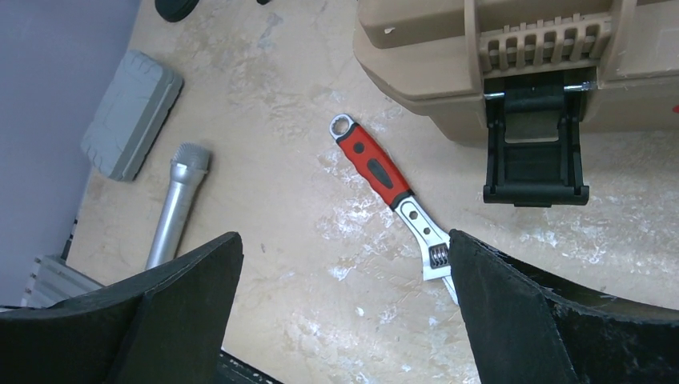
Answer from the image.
Which one's further back, the grey case or the wrench? -> The grey case
How big is the grey case along its longest side? -> Approx. 0.196 metres
How far into the scene is the silver microphone, counting from the camera? -> Approx. 0.472 metres
